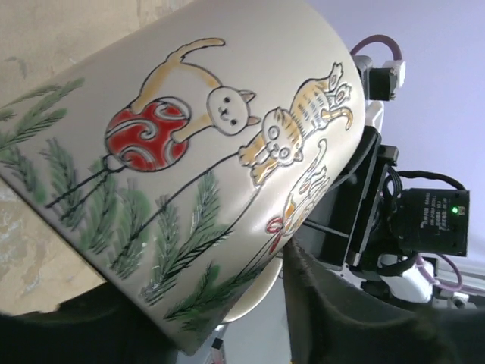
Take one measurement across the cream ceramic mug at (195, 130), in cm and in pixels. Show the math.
Physical size ≈ 8.0 cm
Edge pixels: (108, 47), (297, 227)
Size in pixels = √((297 − 108)² + (227 − 47)²) = 261 px
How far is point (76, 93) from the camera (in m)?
0.08
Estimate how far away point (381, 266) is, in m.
0.34
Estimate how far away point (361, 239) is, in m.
0.23
